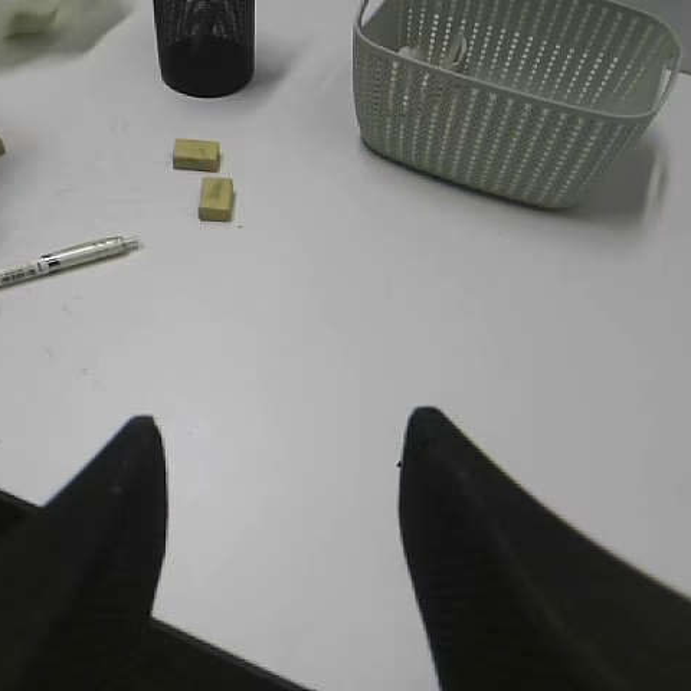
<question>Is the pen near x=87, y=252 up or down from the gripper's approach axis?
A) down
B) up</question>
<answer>A)</answer>
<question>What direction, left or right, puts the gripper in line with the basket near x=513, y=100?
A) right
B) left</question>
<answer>A)</answer>
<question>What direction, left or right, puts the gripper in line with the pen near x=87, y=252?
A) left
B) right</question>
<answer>A)</answer>
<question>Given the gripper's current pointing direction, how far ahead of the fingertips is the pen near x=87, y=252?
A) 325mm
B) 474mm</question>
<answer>A)</answer>
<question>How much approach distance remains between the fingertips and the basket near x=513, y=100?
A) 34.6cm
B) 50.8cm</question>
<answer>A)</answer>
